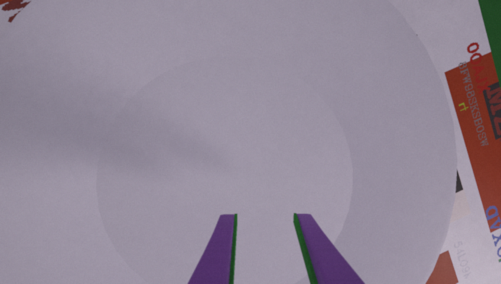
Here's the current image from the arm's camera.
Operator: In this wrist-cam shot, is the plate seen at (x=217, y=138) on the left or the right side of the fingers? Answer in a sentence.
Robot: Measured against the claw, the plate seen at (x=217, y=138) lies left.
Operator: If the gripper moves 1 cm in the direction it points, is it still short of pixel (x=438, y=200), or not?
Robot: Yes.
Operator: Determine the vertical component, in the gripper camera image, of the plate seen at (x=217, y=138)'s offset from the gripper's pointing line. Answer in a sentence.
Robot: The gripper's vertical error to the plate seen at (x=217, y=138), expressed in its own frame, is 2.9 cm up.
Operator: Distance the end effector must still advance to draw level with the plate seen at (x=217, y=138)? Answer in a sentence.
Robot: For the fingertips to be even with the plate seen at (x=217, y=138), the arm must advance 2.8 cm.
